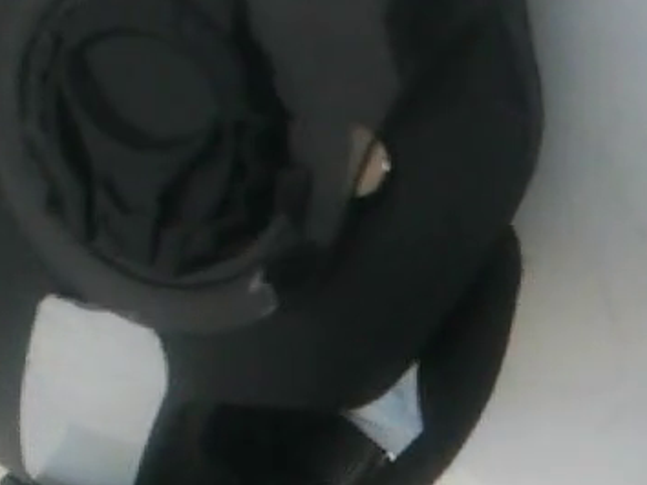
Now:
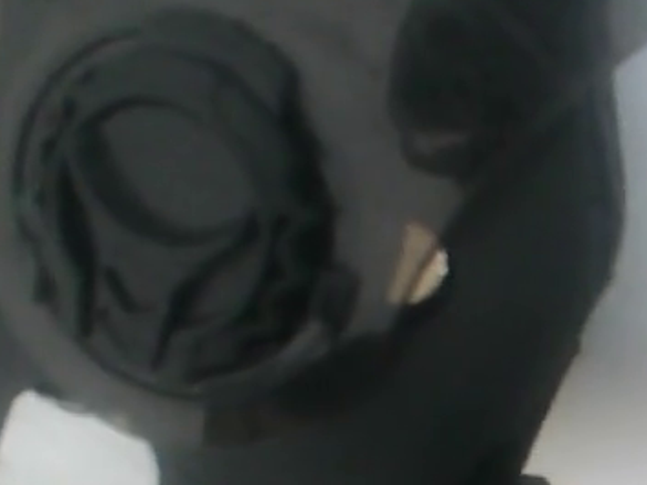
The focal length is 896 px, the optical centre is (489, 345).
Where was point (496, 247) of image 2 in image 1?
[430, 146]
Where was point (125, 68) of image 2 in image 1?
[108, 3]
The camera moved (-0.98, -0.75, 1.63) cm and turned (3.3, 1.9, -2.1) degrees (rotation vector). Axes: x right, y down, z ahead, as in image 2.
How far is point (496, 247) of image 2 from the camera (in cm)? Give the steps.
Same point in image 1: (430, 146)
Lens distortion: small
Without the rotation = (430, 146) rotated by (-3.3, -1.9, 2.1) degrees = (407, 197)
Disparity in x = 407 - 496 = -89 px
Pixels from centre = 407 - 489 = -82 px
Depth = (focal length * move right - pixels from centre * move ahead) / disparity = (896 * (-0.98) - (-82) * 1.63) / (-89) = (-878.08 - (-133.66)) / (-89) = -744.42 / (-89) = 8.4 cm
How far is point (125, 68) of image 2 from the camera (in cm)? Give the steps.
Same point in image 1: (108, 3)
Lens distortion: small
Without the rotation = (108, 3) rotated by (-3.3, -1.9, 2.1) degrees = (93, 42)
Disparity in x = 93 - 125 = -32 px
Pixels from centre = 93 - 489 = -396 px
Depth = (focal length * move right - pixels from centre * move ahead) / disparity = (896 * (-0.98) - (-396) * 1.63) / (-32) = (-878.08 - (-645.48)) / (-32) = -232.6 / (-32) = 7.3 cm
